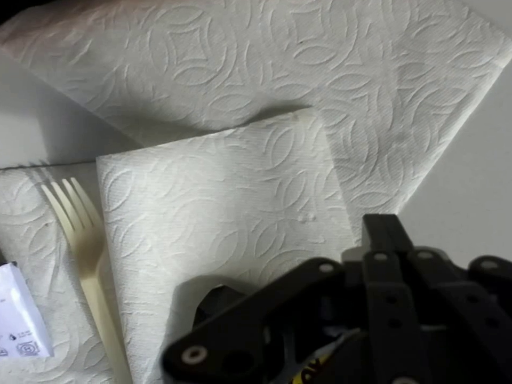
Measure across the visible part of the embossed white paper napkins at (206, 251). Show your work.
Actual size ≈ 14.4 cm
Edge pixels: (114, 274), (349, 218)
Size in pixels = √((349 - 114)² + (274 - 218)²) = 242 px
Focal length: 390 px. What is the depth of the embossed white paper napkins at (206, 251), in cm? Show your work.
Depth = focal length · actual size / size in pixels = 390 · 14.4 / 242 = 23.2 cm
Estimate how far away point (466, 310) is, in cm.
9.3
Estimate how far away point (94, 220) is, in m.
0.250
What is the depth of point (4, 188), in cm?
25.2
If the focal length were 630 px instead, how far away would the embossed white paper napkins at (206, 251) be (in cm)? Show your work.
Depth = focal length · actual size / size in pixels = 630 · 14.4 / 242 = 37.5 cm
